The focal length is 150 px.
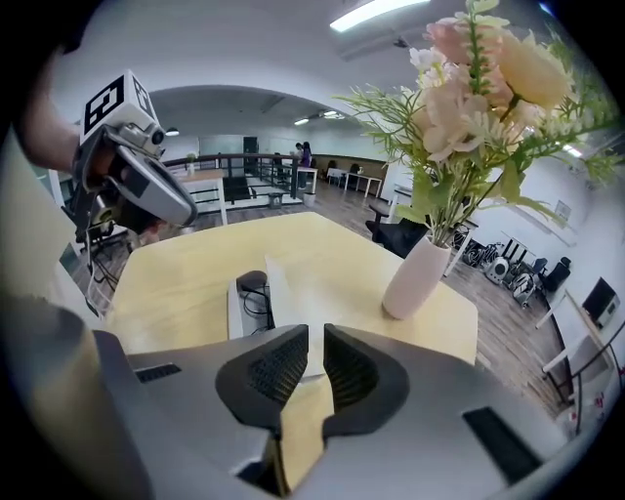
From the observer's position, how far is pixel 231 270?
0.859 ft

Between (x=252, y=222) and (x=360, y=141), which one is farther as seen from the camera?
(x=360, y=141)

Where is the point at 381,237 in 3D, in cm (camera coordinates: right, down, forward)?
(57.1, -13.5, 122.9)

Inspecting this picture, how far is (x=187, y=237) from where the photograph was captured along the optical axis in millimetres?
337

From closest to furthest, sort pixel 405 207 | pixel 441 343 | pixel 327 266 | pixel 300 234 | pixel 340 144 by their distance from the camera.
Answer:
pixel 405 207, pixel 441 343, pixel 327 266, pixel 300 234, pixel 340 144

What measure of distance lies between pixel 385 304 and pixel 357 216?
10.360ft

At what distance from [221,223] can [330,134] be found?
18.547 ft

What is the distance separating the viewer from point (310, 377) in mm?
136

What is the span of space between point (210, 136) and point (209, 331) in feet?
22.97

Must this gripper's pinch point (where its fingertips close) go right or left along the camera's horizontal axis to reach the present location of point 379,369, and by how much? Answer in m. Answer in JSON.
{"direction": "right", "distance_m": 0.036}

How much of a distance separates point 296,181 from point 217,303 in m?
3.55

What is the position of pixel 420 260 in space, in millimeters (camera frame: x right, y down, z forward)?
(134, 9, 168)

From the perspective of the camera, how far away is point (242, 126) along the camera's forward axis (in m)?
4.21

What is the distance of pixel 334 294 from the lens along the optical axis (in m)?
0.25

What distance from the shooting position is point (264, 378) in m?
0.07

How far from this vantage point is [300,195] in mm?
3746

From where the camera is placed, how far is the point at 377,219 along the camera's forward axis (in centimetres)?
122.2

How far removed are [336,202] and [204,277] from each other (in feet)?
12.94

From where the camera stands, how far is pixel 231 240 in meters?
0.35

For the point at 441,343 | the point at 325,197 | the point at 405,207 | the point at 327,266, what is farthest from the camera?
the point at 325,197

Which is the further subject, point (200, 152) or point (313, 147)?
point (313, 147)

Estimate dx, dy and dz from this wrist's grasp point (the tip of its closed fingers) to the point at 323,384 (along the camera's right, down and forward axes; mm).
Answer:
(16, 91, 26)

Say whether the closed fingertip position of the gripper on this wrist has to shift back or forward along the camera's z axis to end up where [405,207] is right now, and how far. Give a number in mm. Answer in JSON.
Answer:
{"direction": "forward", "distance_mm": 44}

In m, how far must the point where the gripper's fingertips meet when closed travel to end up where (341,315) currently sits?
0.12

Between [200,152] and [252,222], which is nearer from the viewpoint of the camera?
[252,222]

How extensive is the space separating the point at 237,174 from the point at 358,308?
134.43 inches

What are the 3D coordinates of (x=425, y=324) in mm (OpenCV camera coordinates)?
(186, 121, 205)
